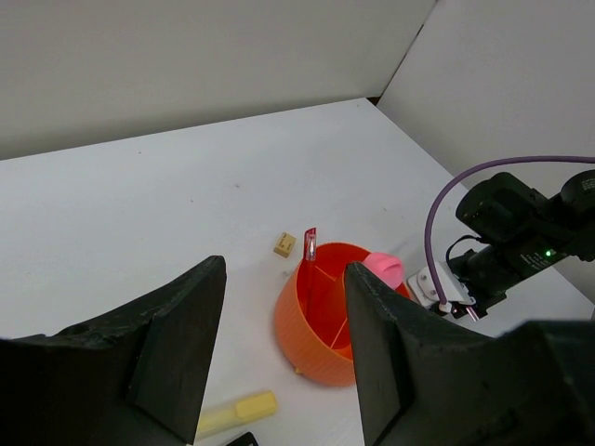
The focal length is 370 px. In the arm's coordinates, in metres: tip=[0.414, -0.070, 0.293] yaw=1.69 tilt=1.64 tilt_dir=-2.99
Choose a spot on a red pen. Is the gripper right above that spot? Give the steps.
Red pen: pixel (310, 243)
Where the gripper would land: (187, 437)
Error right in the image: about 0.077 m
Error up in the image: about 0.167 m
Image right, in the arm's axes = (cos(yaw), sin(yaw)) = (cos(1.69), sin(1.69)) = (-0.119, 0.993)
Image up, in the arm's axes = (-sin(yaw), cos(yaw)) = (-0.993, -0.119)
Move = error right * image right + error up * image up = 0.077 * (-0.119, 0.993) + 0.167 * (-0.993, -0.119) = (-0.175, 0.057) m
Target = tip + move = (0.414, -0.070) + (-0.175, 0.057) = (0.239, -0.013) m
Distance to move = sqrt((-0.175)^2 + 0.057^2) = 0.184 m
Lined up (within 0.02 m)? 0.184 >= 0.02, so no
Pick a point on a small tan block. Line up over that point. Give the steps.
Small tan block: pixel (284, 245)
Where the gripper would land: (187, 437)
Error right in the image: about 0.081 m
Error up in the image: about 0.247 m
Image right, in the arm's axes = (cos(yaw), sin(yaw)) = (cos(1.69), sin(1.69)) = (-0.119, 0.993)
Image up, in the arm's axes = (-sin(yaw), cos(yaw)) = (-0.993, -0.119)
Move = error right * image right + error up * image up = 0.081 * (-0.119, 0.993) + 0.247 * (-0.993, -0.119) = (-0.255, 0.051) m
Target = tip + move = (0.414, -0.070) + (-0.255, 0.051) = (0.159, -0.019) m
Distance to move = sqrt((-0.255)^2 + 0.051^2) = 0.260 m
Already lined up (within 0.02 m)? 0.260 >= 0.02, so no
